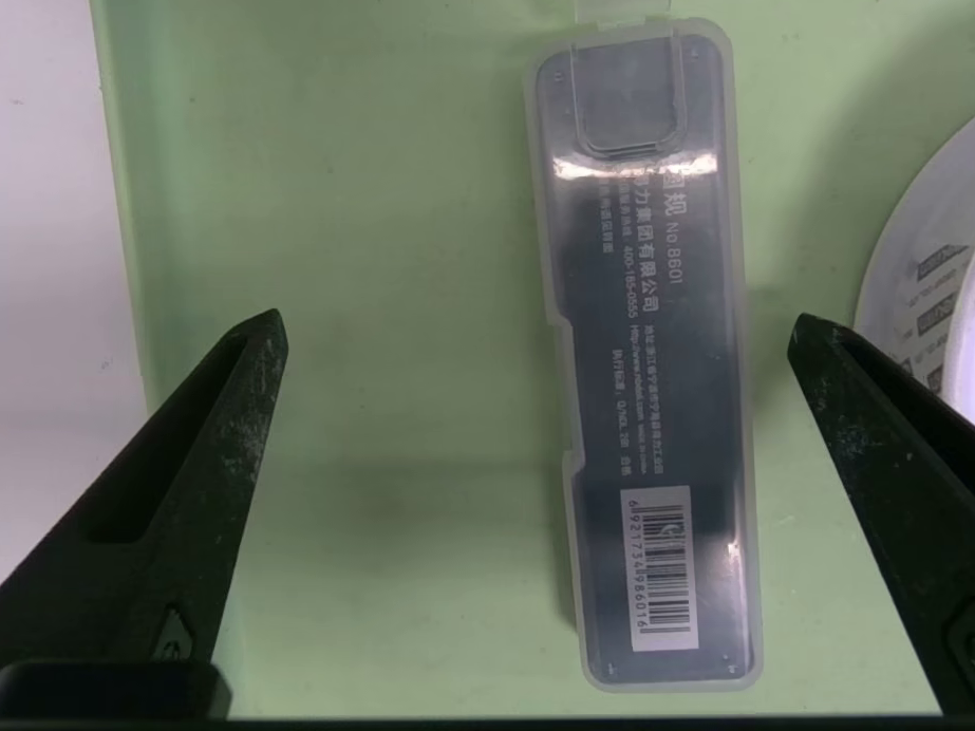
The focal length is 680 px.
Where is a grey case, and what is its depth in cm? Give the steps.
Pixel: (643, 394)
Edge pixels: (625, 27), (665, 688)
Size in the image = sqrt((665 - 625)**2 + (688 - 27)**2) = 662 px
True size ~ 12.4 cm
Distance from the camera = focal length * true size / size in the image = 680 * 12.4 / 662 = 12.7 cm
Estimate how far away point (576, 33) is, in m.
0.13
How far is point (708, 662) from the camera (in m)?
0.13
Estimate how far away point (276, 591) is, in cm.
16.0
